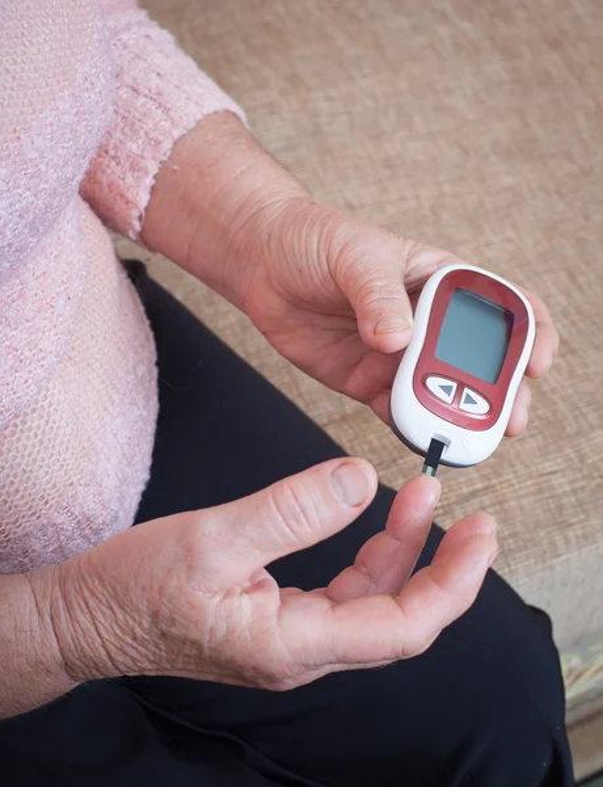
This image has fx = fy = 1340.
Please, the length of the white meter casing, in m? Return JSON. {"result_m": 0.088}
Can you tell how far the white meter casing is from the camera, in m? Return JSON. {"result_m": 0.601}
In this image, is the white meter casing narrower than 0.03 m? Return JSON. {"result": false}
